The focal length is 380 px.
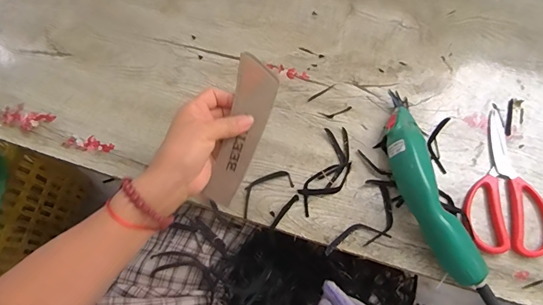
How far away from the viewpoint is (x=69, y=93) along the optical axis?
21.06 inches

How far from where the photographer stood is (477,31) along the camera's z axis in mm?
566

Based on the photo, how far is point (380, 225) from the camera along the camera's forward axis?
46.8 centimetres

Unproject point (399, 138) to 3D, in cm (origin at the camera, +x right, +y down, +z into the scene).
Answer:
(15.6, -1.7, 46.3)

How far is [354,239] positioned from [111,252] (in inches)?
10.70

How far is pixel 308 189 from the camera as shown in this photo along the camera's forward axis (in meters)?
0.484

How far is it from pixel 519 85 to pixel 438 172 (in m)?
0.184

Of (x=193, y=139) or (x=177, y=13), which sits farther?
(x=177, y=13)

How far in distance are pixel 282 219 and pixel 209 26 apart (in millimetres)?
311

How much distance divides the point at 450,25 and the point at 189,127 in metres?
0.439

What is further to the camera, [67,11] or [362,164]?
[67,11]

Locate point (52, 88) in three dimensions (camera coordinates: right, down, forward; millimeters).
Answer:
(-308, -91, 535)

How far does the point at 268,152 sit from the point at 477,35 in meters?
0.362

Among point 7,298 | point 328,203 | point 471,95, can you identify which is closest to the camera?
point 7,298

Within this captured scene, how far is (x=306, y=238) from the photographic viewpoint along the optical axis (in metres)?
0.463

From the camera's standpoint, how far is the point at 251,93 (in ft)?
1.345

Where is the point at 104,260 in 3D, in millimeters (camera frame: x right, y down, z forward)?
(-157, 102, 360)

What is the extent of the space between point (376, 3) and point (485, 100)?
0.217 m

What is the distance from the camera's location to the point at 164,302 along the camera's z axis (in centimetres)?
45.8

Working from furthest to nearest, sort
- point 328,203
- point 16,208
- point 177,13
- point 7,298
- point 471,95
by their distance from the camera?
1. point 16,208
2. point 177,13
3. point 471,95
4. point 328,203
5. point 7,298

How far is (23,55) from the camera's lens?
560 mm

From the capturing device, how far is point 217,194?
406 mm
